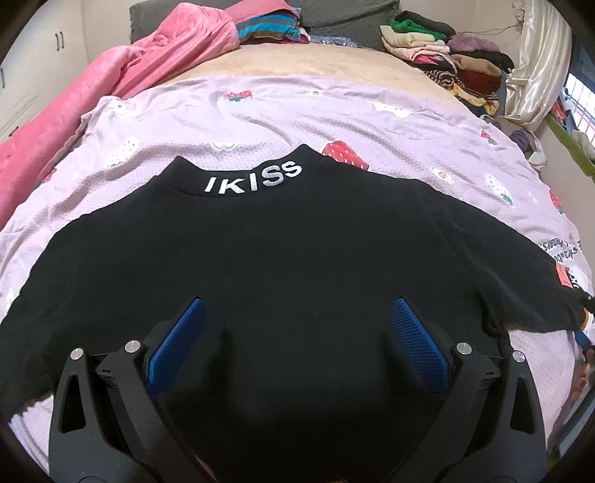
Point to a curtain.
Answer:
(539, 62)

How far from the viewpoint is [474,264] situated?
0.526 feet

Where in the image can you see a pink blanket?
[111,86]

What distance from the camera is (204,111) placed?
0.998 ft

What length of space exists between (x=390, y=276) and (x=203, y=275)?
0.133 m

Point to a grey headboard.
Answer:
(334,14)

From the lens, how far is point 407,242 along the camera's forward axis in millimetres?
172

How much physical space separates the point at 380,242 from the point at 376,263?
20mm

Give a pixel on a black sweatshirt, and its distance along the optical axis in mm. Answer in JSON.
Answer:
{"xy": [297, 260], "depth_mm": 159}

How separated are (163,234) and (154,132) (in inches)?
7.86

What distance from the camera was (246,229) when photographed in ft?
0.557

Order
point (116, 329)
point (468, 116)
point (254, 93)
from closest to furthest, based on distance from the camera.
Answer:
point (116, 329)
point (254, 93)
point (468, 116)

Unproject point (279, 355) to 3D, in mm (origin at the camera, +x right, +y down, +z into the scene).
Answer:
(-11, 70, 122)

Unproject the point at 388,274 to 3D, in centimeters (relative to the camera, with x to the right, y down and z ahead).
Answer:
(6.7, 2.7, 15.6)

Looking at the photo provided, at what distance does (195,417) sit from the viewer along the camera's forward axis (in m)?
0.093

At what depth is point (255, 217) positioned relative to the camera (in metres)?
0.177

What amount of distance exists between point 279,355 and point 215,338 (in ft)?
0.133

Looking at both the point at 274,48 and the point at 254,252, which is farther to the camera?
the point at 274,48

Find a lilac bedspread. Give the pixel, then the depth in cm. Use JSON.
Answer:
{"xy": [260, 119], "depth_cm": 29.4}

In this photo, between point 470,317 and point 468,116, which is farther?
point 468,116

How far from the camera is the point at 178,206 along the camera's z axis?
0.176 meters

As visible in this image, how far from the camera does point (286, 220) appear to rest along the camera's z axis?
0.581ft
